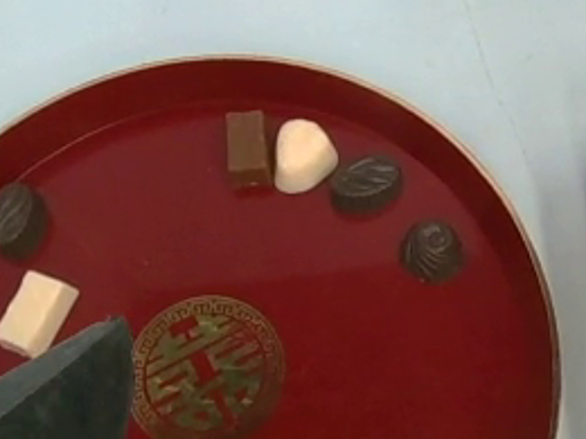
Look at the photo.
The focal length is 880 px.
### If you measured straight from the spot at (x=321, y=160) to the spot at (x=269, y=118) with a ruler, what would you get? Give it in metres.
0.039

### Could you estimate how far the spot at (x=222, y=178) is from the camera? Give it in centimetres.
43.2

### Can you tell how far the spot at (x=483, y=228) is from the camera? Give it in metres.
0.398

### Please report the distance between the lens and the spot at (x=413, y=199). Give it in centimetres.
41.1

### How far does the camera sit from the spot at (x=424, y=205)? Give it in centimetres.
40.9

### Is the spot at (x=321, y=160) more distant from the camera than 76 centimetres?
No.

